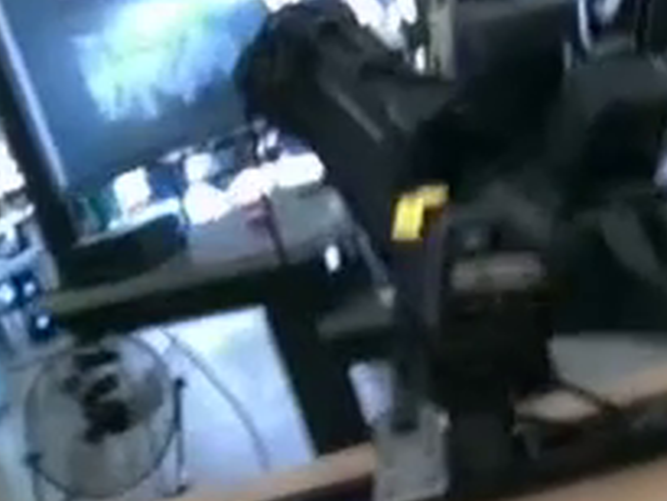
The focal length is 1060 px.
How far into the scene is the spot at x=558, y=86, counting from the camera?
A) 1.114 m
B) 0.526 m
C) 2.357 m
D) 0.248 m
B
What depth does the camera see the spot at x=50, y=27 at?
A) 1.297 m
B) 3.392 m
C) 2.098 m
A
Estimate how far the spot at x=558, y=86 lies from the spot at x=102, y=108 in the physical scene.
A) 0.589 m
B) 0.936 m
B
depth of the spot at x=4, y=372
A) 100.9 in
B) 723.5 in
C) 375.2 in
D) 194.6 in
D
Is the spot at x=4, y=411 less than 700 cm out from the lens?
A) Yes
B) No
A
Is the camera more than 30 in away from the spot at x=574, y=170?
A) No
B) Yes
A
